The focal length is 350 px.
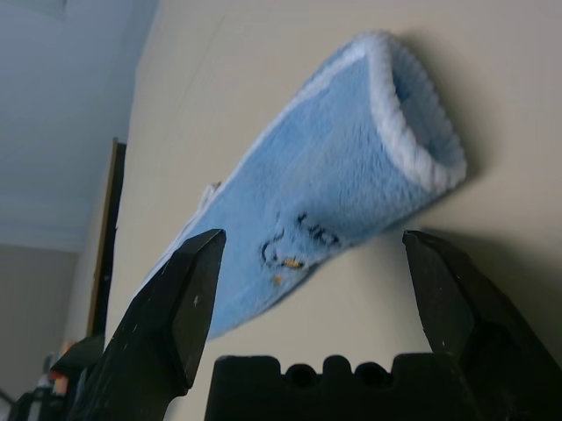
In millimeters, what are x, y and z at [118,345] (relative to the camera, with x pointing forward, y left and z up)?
(72, 33, -28)

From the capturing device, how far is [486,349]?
7.7 cm

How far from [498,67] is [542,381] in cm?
11.5

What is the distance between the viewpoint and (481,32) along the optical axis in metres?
0.138

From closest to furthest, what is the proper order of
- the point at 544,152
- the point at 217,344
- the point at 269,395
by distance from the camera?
the point at 269,395, the point at 544,152, the point at 217,344

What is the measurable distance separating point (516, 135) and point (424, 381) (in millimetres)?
101

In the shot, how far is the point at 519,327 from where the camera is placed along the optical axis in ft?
0.239

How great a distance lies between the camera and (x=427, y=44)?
160mm

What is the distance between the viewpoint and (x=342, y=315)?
0.581 ft

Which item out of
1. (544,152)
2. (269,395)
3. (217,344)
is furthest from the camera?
(217,344)

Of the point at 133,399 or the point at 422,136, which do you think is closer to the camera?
the point at 133,399

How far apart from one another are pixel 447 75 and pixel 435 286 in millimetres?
98

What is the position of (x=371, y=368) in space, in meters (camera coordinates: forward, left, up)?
(0.066, -0.018, -0.030)

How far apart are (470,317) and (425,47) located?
133mm

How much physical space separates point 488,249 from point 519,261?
0.41 inches

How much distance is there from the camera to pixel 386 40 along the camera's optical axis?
0.470 ft

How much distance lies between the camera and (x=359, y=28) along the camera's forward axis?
205mm

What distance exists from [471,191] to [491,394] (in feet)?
0.257

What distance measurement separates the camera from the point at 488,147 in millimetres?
128

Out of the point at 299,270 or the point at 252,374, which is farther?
the point at 299,270

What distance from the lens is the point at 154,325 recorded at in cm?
7.5

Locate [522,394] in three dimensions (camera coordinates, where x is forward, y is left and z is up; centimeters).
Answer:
(6.7, -4.8, -3.6)

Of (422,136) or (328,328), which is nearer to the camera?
(422,136)
